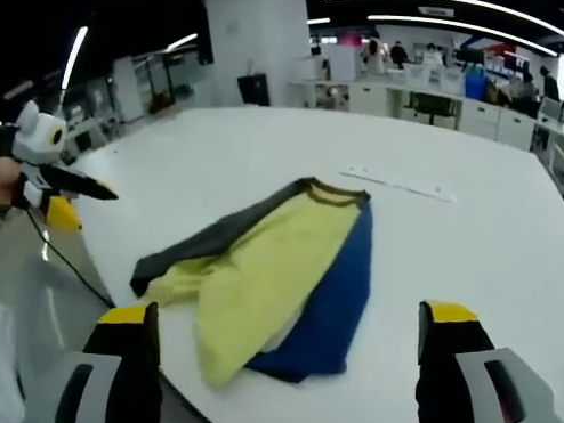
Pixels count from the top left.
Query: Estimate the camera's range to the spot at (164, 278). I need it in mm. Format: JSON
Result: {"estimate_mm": 329}
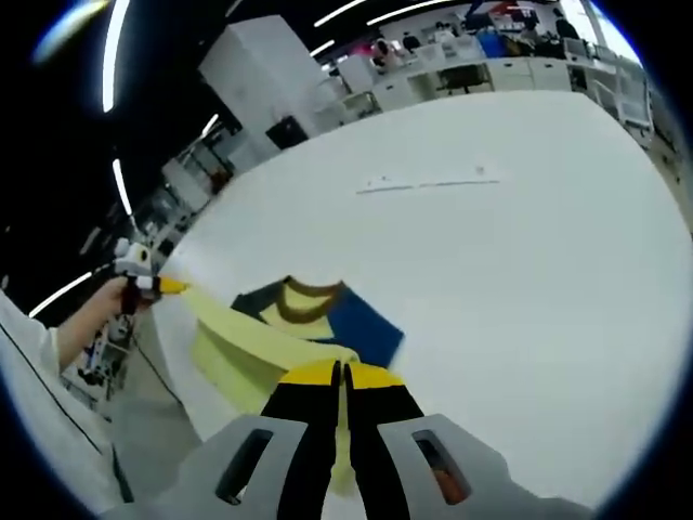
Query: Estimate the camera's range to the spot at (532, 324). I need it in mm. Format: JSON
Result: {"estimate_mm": 158}
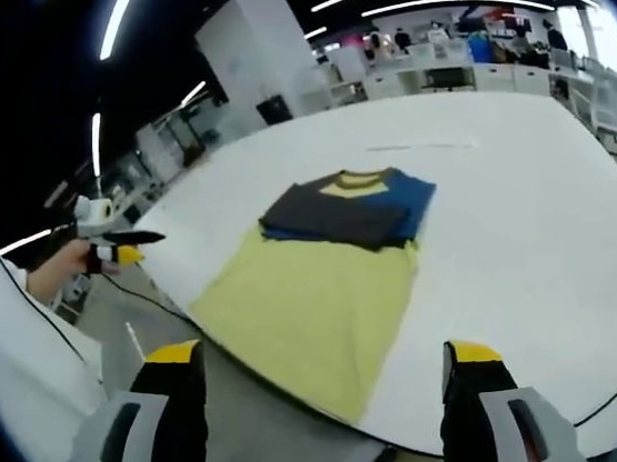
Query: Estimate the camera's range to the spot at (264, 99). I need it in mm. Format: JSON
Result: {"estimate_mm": 2820}
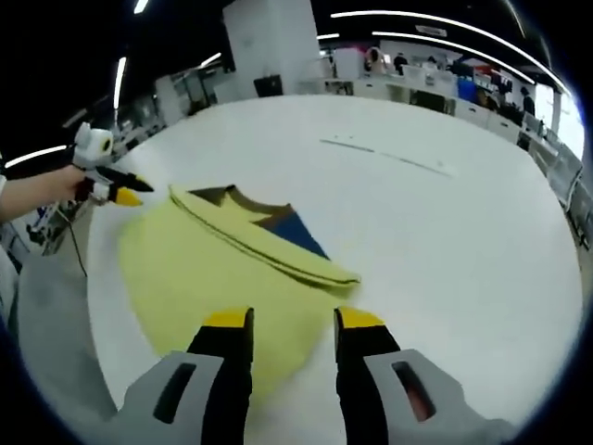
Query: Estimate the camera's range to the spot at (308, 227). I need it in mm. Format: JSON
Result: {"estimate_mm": 226}
